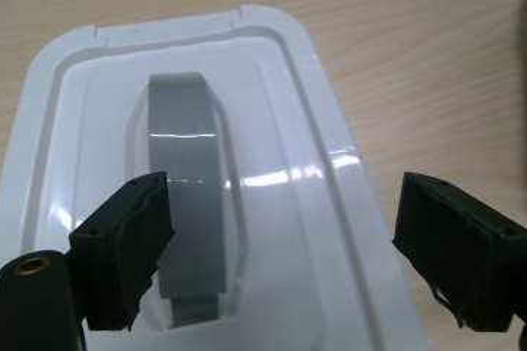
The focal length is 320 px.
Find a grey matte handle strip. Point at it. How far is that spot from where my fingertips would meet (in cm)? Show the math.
Where the fingertips would meet: at (284, 196), depth ≈ 11.4 cm
Grey matte handle strip: at (189, 198), depth ≈ 10.3 cm
Ahead = object depth - fingertip depth = 10.3 - 11.4 = -1.1 cm
Right of the fingertips ≈ -3.2 cm
Down from the fingertips ≈ 0.0 cm
Straight-line distance = sqrt(ahead^2 + right^2 + down^2) = sqrt((-1.1)^2 + (-3.2)^2 + 0.0^2) = 3.4 cm
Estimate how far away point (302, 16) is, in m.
0.218
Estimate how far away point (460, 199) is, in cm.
7.7
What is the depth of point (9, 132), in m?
0.174
